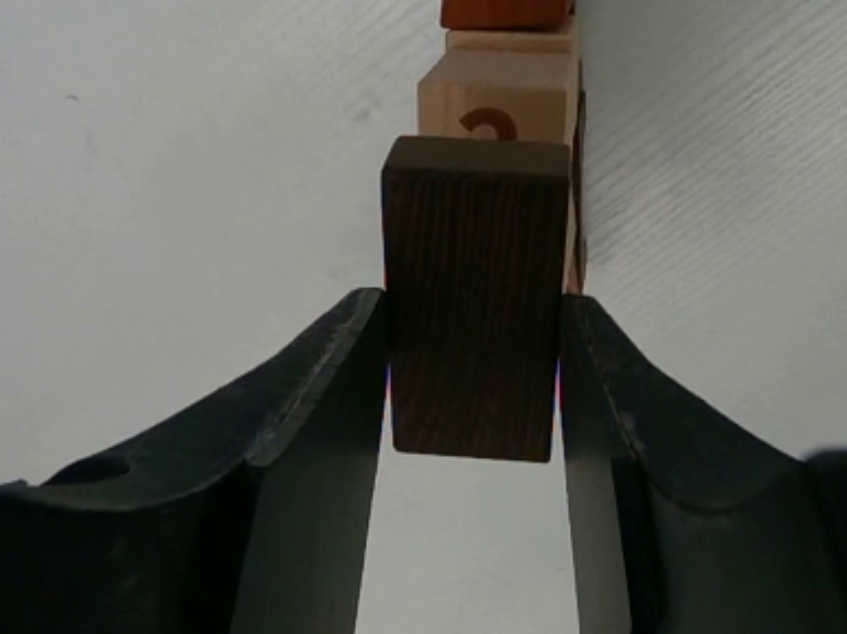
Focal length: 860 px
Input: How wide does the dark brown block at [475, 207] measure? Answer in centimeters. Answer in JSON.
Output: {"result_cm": 2.9}
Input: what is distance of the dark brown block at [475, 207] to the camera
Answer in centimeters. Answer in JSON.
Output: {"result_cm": 13.9}
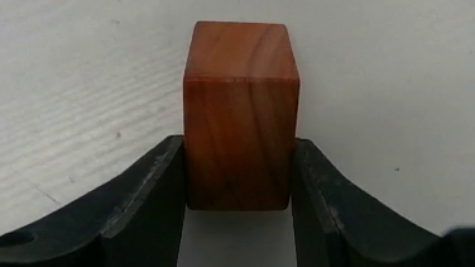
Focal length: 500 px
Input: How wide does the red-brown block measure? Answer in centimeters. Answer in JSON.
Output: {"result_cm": 2.9}
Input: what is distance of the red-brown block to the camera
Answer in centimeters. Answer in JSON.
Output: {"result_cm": 12.6}
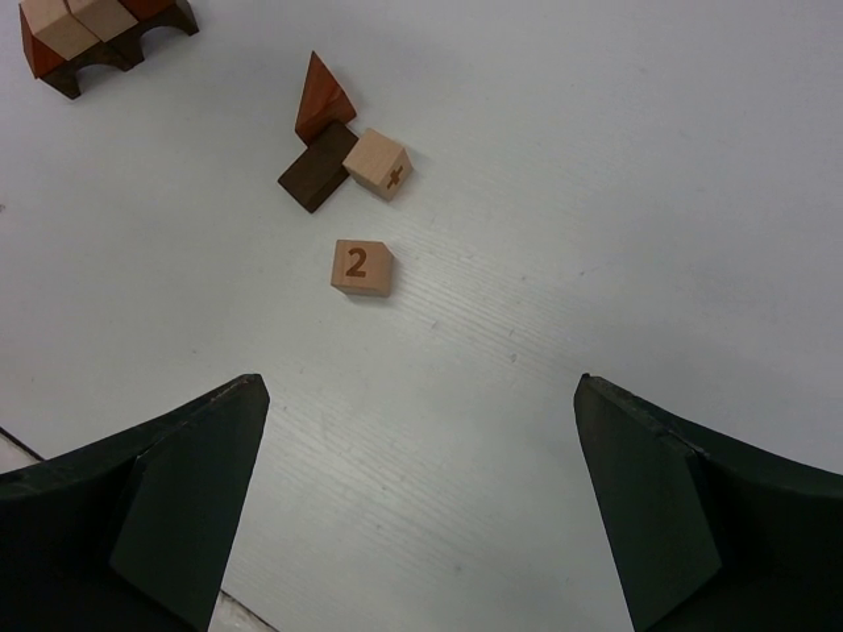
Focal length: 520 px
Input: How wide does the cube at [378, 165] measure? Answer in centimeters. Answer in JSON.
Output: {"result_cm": 3.9}
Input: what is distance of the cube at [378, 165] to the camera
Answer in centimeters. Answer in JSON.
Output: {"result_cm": 32.4}
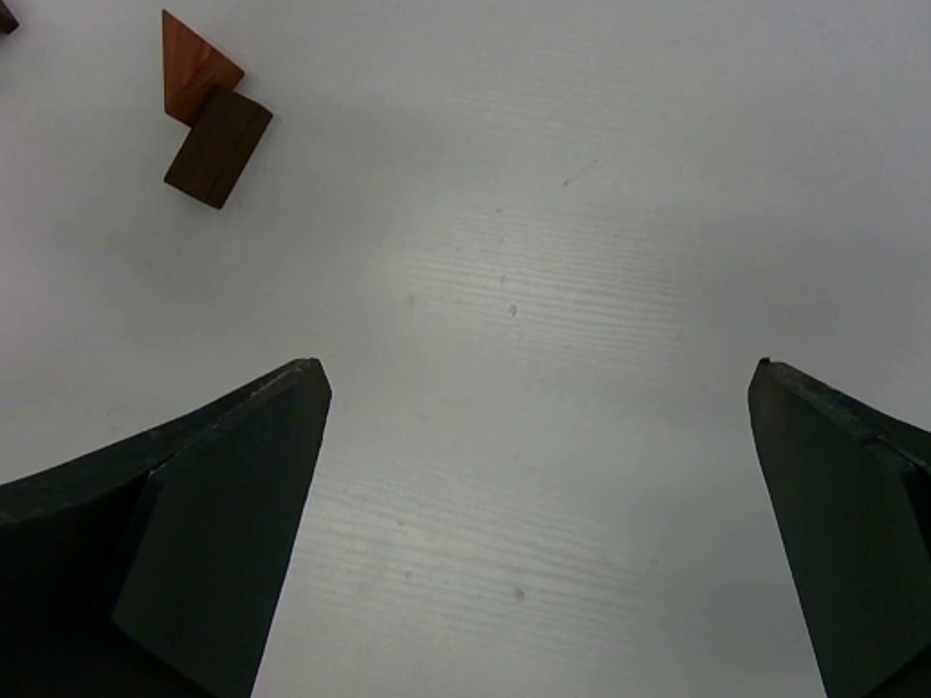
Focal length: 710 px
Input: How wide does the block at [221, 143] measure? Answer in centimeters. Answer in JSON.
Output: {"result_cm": 3.2}
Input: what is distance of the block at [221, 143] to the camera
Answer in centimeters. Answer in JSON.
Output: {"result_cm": 36.8}
